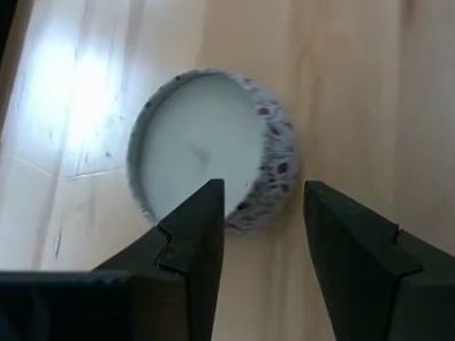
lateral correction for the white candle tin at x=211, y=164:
Left.
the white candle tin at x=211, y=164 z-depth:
5.1 in.
